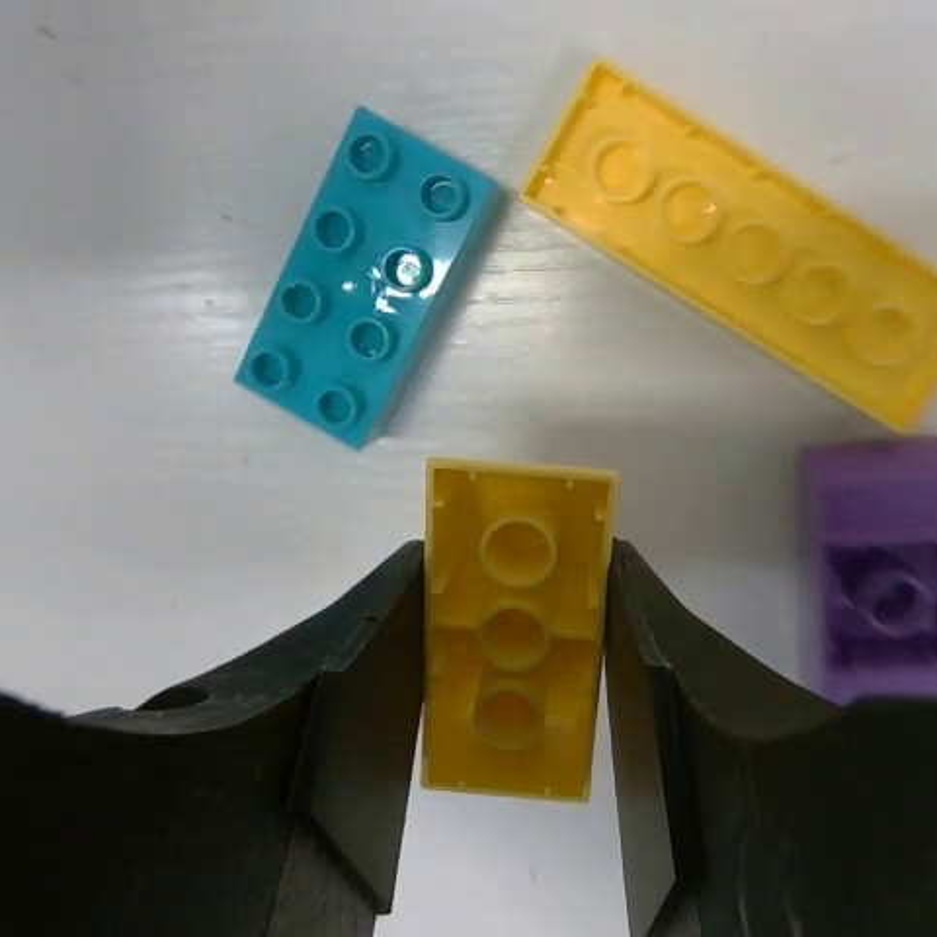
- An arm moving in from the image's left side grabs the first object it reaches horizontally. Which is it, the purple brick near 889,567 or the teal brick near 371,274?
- The teal brick.
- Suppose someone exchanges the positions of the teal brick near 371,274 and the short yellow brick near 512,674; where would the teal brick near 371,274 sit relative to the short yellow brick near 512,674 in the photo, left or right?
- Right.
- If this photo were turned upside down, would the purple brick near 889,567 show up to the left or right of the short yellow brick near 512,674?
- Left.
